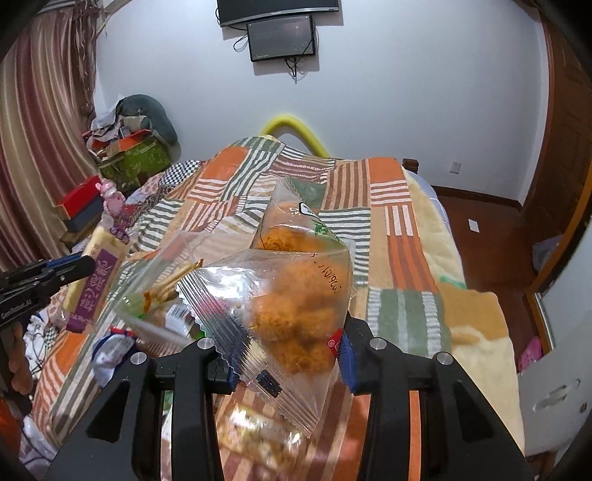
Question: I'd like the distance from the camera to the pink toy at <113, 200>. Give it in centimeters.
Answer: That's 85.2 centimeters.

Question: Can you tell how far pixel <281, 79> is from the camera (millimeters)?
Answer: Maybe 1153 millimeters.

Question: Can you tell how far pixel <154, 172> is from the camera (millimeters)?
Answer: The depth is 1432 millimeters.

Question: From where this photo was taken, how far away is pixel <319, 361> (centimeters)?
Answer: 8.2 centimeters from the camera.

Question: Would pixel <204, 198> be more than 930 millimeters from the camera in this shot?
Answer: no

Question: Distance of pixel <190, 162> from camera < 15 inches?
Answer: no

